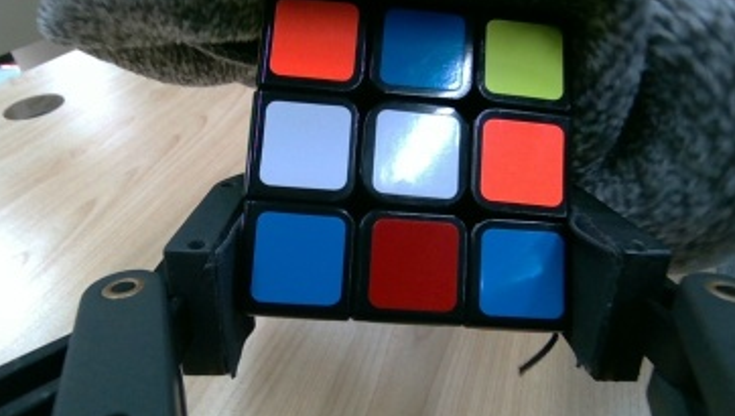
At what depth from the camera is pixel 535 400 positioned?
179 millimetres

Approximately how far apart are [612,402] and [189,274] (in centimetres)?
17.8

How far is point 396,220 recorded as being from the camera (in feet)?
0.281

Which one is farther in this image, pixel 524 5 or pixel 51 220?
pixel 51 220

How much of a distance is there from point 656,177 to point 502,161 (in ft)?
0.189

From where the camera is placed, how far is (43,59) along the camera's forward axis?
62.88 inches

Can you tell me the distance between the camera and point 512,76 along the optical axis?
89 millimetres

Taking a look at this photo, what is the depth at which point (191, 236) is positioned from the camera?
0.076 metres

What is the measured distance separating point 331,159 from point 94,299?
4.7 centimetres

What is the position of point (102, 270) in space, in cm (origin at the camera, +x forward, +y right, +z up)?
(23.0, -14.3, -3.4)

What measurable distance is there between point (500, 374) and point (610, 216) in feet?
0.400

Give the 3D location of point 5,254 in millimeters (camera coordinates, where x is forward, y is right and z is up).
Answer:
(238, -206, -27)

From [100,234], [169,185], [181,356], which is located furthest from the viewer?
[169,185]

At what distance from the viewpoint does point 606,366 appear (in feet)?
0.262

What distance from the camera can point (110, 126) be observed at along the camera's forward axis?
0.346m

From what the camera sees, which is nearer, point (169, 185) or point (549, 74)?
point (549, 74)

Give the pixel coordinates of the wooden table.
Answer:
[70, 187]

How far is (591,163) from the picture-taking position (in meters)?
0.122

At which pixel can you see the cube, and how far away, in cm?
(411, 157), 8.7 cm

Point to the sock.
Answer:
[666,106]
